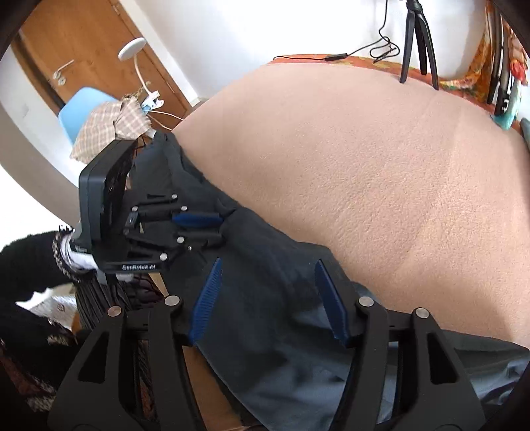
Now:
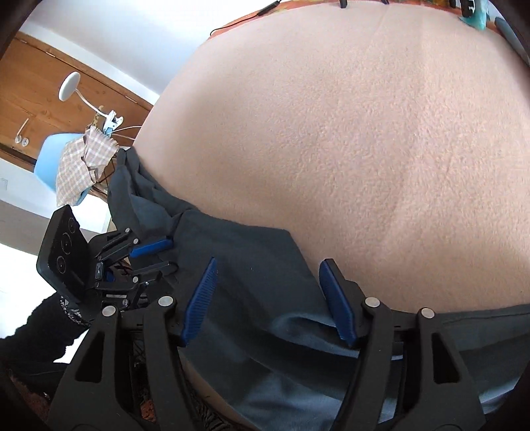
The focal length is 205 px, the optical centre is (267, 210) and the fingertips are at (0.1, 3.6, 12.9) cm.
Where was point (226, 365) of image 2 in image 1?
[240, 354]
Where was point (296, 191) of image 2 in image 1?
[341, 222]
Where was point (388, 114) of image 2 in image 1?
[417, 185]
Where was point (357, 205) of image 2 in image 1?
[384, 242]
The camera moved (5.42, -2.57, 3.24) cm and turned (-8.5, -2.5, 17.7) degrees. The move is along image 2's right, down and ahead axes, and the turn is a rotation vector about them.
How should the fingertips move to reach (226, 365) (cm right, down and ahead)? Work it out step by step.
In image 1: (240, 354)
Lens distortion: too large to triangulate
Estimated depth ~ 12.9 cm
Right of the camera ~ -3.4 cm
Down from the camera ~ 12.6 cm
Offset = (right, down, depth) - fingertips = (-3.4, 12.6, 12.9) - (0.1, 3.6, 12.9) = (-3.5, 9.0, 0.0) cm
Between the fingers? no
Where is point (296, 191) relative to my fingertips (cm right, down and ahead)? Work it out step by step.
In image 1: (341, 222)
Lens distortion: too large to triangulate
Estimated depth ~ 15.2 cm
Right of the camera = (x - centre x) * depth / focal length = (296 - 267) * 15.2 / 205 = 2.2 cm
Down from the camera = (y - centre y) * depth / focal length = (191 - 210) * 15.2 / 205 = -1.4 cm
Offset = (right, down, depth) - fingertips = (2.2, -1.4, 15.2) - (0.1, 3.6, 12.9) = (2.1, -5.0, 2.3) cm
Between the fingers? no
